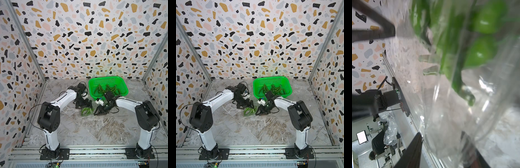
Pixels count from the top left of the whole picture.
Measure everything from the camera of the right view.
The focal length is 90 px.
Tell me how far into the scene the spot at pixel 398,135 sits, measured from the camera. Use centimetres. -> 74.6 centimetres
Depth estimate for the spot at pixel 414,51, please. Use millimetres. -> 242 millimetres
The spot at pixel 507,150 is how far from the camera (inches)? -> 4.3 inches
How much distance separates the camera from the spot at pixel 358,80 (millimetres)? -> 621 millimetres
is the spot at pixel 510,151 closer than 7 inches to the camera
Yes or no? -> yes
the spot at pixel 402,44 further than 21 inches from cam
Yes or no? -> no
